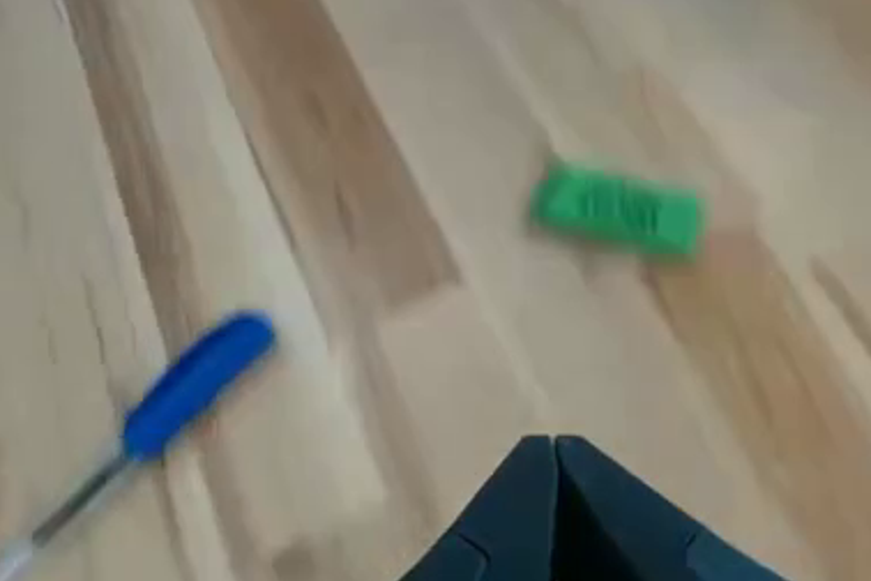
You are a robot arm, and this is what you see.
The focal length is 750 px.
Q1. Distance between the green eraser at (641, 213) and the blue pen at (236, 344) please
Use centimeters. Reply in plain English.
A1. The distance of the green eraser at (641, 213) from the blue pen at (236, 344) is about 12.2 centimeters.

